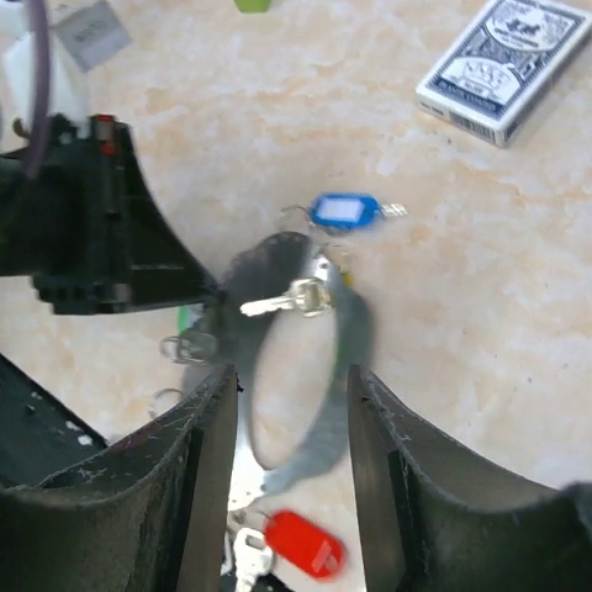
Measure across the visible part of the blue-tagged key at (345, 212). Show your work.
True size ≈ 6.1 cm
Opposite edges: (310, 212), (406, 212)
Size in the image = 406 - 310 = 96 px
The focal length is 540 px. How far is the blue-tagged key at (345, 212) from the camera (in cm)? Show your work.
Depth = focal length · true size / size in the image = 540 · 6.1 / 96 = 34.3 cm
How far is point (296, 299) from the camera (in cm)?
33.4
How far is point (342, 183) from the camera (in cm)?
35.3
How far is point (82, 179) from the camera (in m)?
0.255
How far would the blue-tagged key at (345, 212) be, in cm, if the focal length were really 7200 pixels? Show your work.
Depth = focal length · true size / size in the image = 7200 · 6.1 / 96 = 457.5 cm
